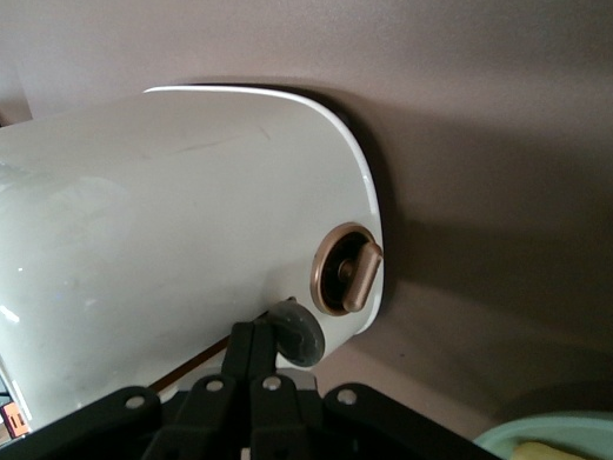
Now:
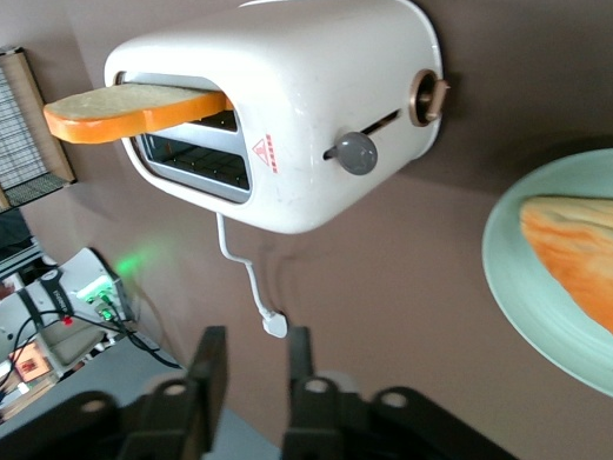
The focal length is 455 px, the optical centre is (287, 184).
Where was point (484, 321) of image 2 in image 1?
out of view
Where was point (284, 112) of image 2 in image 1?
[7, 344]
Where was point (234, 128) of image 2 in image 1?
hidden
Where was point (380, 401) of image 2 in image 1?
on the gripper
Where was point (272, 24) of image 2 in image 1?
[78, 150]
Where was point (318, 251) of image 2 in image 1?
hidden
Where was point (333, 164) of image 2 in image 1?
hidden
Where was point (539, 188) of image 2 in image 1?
[539, 433]
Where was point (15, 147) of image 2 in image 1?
out of view
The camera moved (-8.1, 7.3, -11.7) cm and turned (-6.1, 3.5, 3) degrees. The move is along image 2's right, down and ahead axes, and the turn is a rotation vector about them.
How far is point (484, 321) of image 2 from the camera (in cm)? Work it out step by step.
In image 1: out of view, so can't triangulate
Depth: about 41.5 cm
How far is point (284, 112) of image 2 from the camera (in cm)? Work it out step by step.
In image 1: (7, 344)
Lens distortion: small
Without the rotation = (7, 344) rotated by (6.1, -3.5, -3) degrees = (-15, 312)
Disparity in x = -15 - 284 = -299 px
Pixels from centre = -15 - 287 = -302 px
Depth = (focal length * move right - pixels from centre * move ahead) / disparity = (455 * (-8.1) - (-302) * (-11.7)) / (-299) = (-3685.5 - 3533.4) / (-299) = -7218.9 / (-299) = 24.1 cm
